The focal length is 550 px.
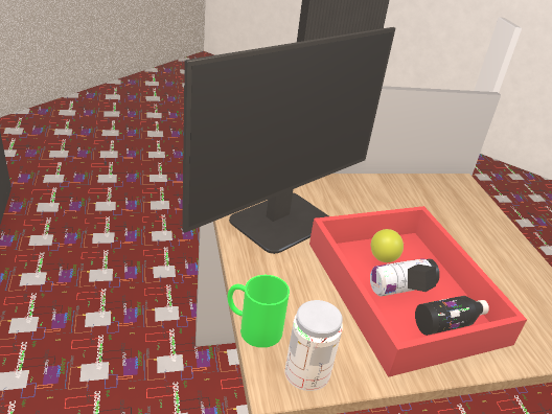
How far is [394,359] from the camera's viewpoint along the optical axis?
963 millimetres

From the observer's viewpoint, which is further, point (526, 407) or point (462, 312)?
point (526, 407)

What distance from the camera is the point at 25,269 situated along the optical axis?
2112 mm

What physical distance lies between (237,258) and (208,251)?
17.56 inches

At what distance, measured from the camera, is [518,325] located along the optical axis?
1047 mm

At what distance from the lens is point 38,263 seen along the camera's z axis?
214.2cm

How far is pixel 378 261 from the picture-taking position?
126.3cm

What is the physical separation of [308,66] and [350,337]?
0.552 meters

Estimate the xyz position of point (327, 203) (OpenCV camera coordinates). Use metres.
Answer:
(0.137, -0.010, 1.450)

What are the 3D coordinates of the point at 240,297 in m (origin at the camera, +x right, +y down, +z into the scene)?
(-0.070, 0.183, 1.127)

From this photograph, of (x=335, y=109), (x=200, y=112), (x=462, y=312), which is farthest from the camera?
(x=335, y=109)

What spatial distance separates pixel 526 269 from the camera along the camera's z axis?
4.280 ft

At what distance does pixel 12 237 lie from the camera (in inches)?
88.55

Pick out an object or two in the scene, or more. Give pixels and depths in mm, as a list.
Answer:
- mug [258,316]: 979 mm
- jar [396,276]: 1136 mm
- bottle [449,314]: 1059 mm

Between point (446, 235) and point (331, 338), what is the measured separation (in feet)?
1.654

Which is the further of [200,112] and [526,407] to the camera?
[526,407]

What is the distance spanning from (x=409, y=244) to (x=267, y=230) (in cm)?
35.1

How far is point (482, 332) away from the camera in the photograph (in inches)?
39.98
